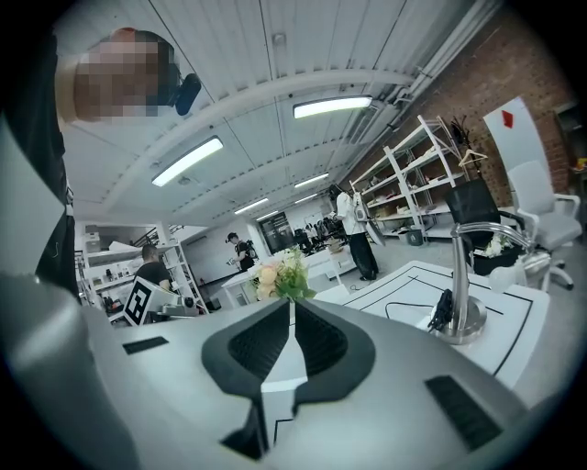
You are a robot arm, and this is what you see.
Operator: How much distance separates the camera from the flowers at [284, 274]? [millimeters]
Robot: 285 mm
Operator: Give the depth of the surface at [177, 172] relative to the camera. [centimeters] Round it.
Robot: 148 cm
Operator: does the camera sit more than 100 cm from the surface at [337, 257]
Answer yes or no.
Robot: yes
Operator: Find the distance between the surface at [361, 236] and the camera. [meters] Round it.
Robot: 1.87 m
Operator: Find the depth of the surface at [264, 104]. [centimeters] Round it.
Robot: 146 cm
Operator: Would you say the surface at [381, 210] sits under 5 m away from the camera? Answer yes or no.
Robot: yes
